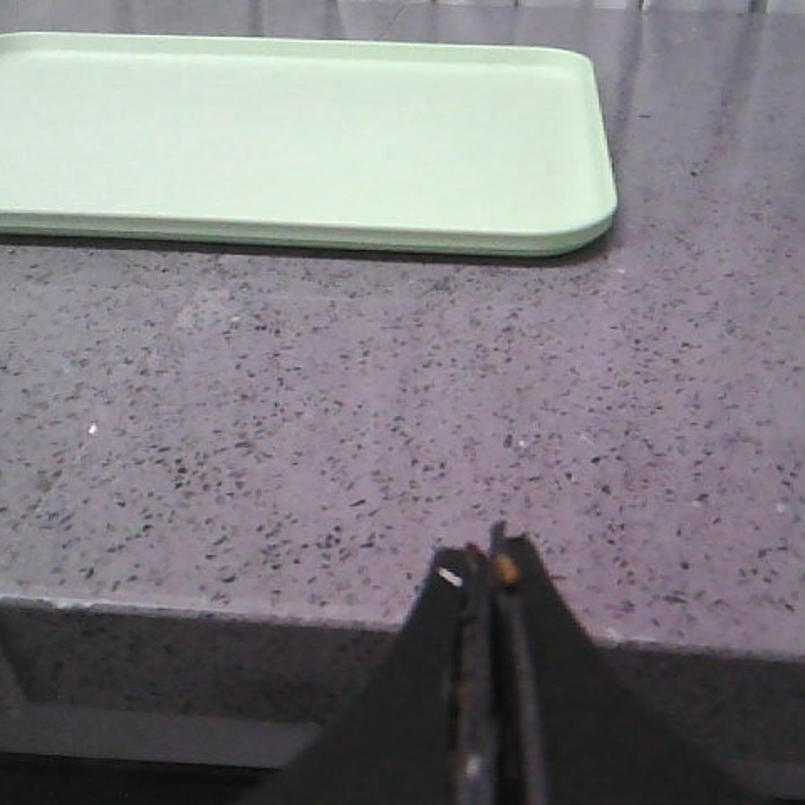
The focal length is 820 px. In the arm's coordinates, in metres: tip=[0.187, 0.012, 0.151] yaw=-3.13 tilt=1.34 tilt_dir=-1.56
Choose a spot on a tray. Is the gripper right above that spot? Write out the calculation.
Tray: pixel (176, 138)
Spot straight below the gripper: (497, 795)
Error right in the picture ≈ -0.144 m
Error up in the picture ≈ 0.315 m
Picture right, in the arm's axes = (cos(yaw), sin(yaw)) = (cos(-3.13), sin(-3.13)) = (-1.000, -0.012)
Picture up, in the arm's axes = (-sin(yaw), cos(yaw)) = (0.012, -1.000)
Move = error right × picture right + error up × picture up = -0.144 × (-1.000, -0.012) + 0.315 × (0.012, -1.000) = (0.148, -0.313) m
Goal = tip + move = (0.187, 0.012) + (0.148, -0.313) = (0.335, -0.301) m
Distance to move = √(0.148² + (-0.313)²) = 0.346 m
Lined up (within 0.02 m)? 0.346 ≥ 0.02, so no
